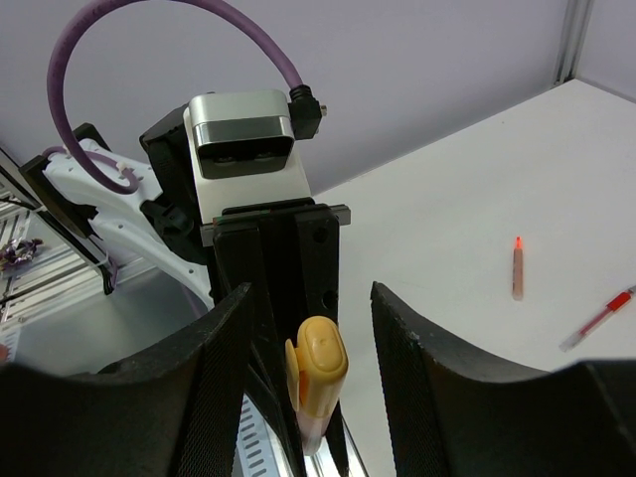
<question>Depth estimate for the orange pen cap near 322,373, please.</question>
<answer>11.9 cm</answer>
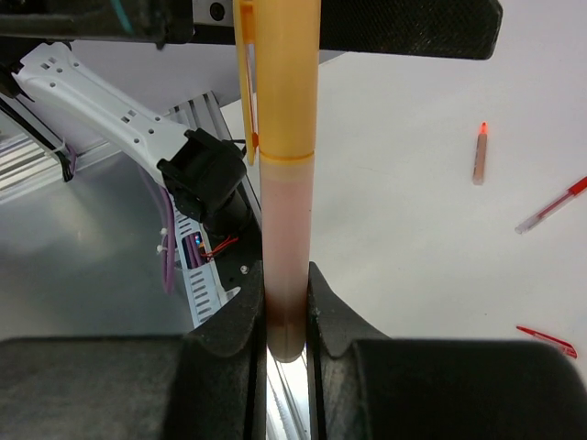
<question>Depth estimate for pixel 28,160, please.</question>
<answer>69.6 cm</answer>
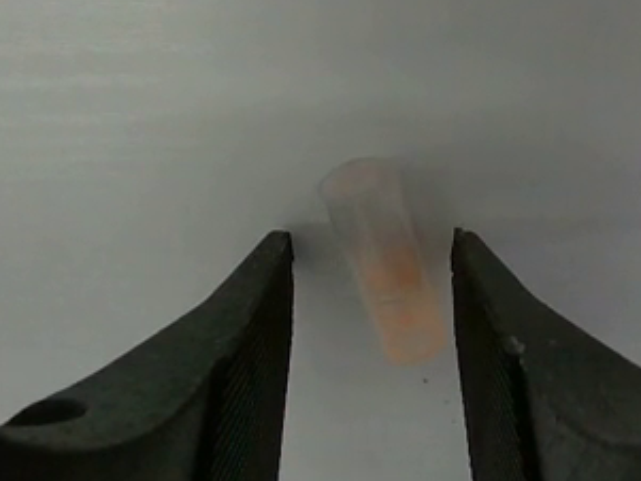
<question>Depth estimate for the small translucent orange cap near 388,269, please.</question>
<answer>15.4 cm</answer>
